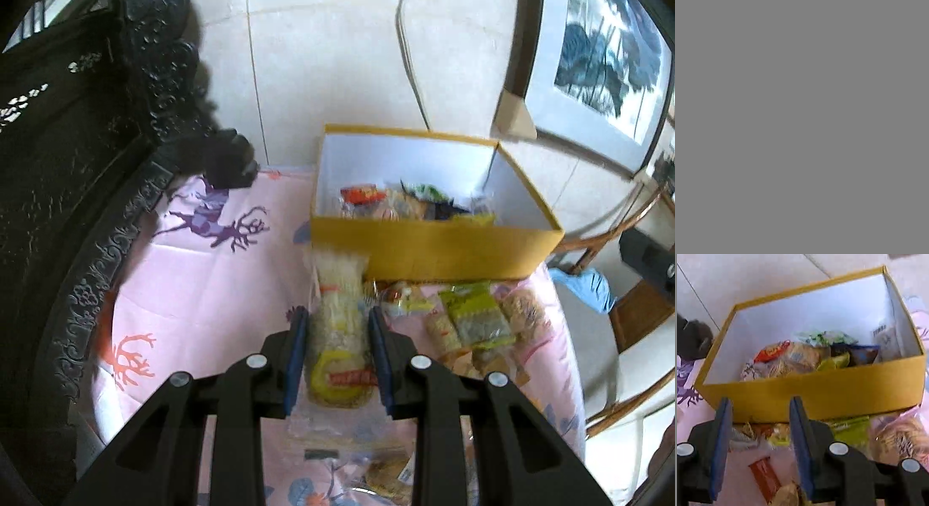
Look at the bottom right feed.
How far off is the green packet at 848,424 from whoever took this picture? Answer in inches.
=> Its depth is about 13.6 inches.
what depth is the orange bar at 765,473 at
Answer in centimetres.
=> Roughly 34.2 centimetres.
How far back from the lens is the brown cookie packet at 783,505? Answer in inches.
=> 11.2 inches or so.
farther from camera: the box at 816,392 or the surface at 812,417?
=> Looks like the surface at 812,417.
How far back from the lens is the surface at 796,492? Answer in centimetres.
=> Somewhere near 29.7 centimetres.
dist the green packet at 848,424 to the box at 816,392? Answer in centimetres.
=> Around 8.0 centimetres.
